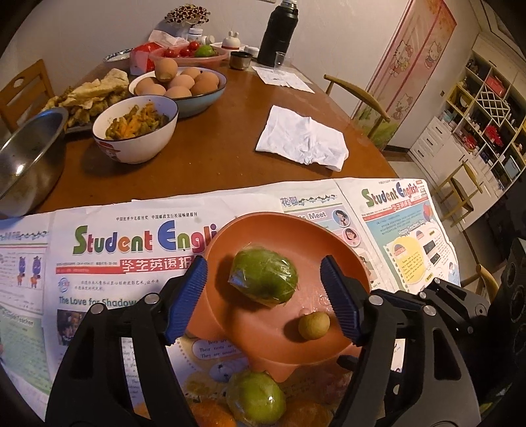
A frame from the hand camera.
If this image were mirrored top-to-bottom, would the newspaper located at (131, 243) then be to the right or left of the wrapped green fruit located at (263, 275)? left
If you tore the picture into two strips with a vertical tear separating the newspaper located at (131, 243) from the wrapped green fruit located at (263, 275), which strip would the newspaper located at (131, 243) be on, the right or left strip? left
